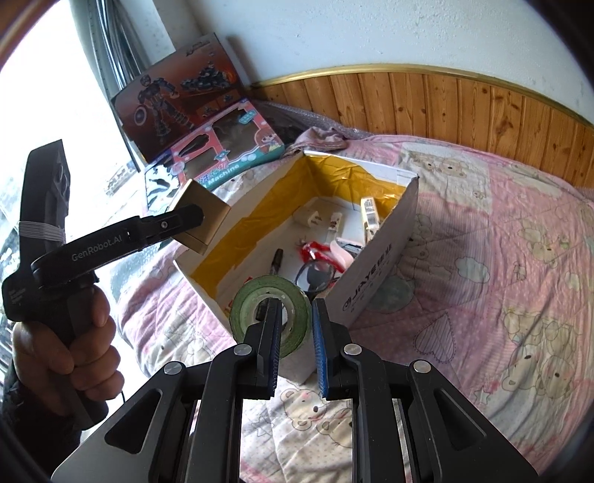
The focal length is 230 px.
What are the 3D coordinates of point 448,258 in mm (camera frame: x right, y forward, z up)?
(249, 309, -20)

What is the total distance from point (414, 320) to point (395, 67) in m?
0.581

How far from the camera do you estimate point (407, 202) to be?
0.268 meters

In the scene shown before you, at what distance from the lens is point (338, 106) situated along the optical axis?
0.605 metres

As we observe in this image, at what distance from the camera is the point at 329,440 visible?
19.8 cm

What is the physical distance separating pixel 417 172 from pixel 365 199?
208mm

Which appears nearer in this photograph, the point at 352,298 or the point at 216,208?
the point at 216,208

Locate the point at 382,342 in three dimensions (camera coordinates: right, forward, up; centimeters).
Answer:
(11.6, 26.5, -12.6)

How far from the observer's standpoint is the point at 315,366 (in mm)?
260

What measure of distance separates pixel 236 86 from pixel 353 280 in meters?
0.778

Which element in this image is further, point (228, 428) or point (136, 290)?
point (136, 290)

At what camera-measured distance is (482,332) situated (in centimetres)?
21.5

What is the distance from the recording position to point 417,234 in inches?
14.03

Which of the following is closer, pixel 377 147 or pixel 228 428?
pixel 228 428

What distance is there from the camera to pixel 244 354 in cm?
7.0

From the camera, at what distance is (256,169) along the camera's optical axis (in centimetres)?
59.1

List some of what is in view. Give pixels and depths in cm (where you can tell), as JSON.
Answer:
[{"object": "white plug", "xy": [310, 219], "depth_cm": 43.2}, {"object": "green tape roll", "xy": [245, 308], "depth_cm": 13.1}, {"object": "pink cartoon quilt", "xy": [501, 260]}, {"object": "black marker", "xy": [277, 258], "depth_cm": 39.9}]

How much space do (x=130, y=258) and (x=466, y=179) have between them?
2.977 feet
